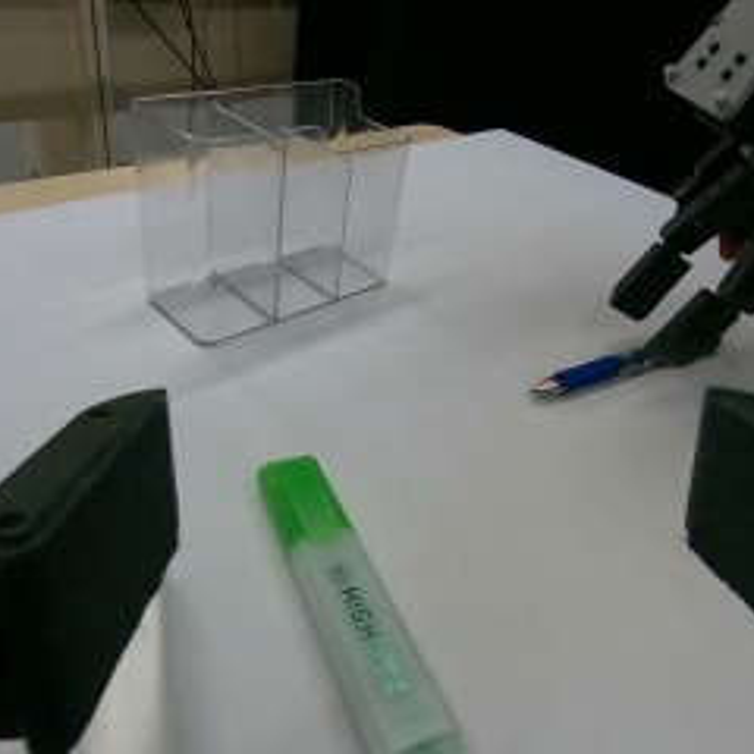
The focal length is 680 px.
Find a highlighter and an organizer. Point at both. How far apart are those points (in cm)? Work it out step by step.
Highlighter: at (350, 604), depth ≈ 21.0 cm
Organizer: at (265, 202), depth ≈ 30.9 cm
Offset across the image ≈ 15.5 cm
Depth offset = 30.9 - 21.0 = 9.9 cm
Total distance = sqrt(offset across the image^2 + depth offset^2) = sqrt(15.5^2 + 9.9^2) = 18.4 cm
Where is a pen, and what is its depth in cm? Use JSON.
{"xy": [585, 375], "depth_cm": 33.8}
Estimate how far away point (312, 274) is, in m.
0.356
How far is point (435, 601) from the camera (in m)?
0.232
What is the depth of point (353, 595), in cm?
21.3
